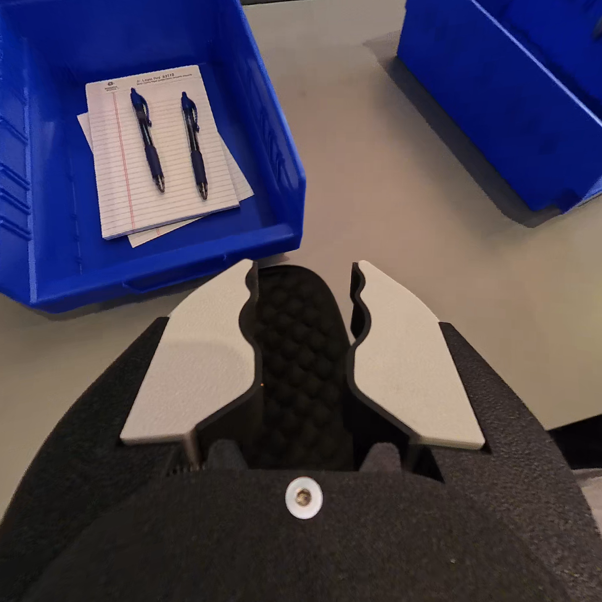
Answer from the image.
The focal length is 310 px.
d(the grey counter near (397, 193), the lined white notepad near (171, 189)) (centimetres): 23.0
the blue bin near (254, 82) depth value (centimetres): 24.8
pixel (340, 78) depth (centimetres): 36.1
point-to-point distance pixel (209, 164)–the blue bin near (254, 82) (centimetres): 9.3
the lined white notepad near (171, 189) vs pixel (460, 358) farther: lined white notepad near (171, 189)
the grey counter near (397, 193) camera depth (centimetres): 31.7
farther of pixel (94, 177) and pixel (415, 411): pixel (94, 177)
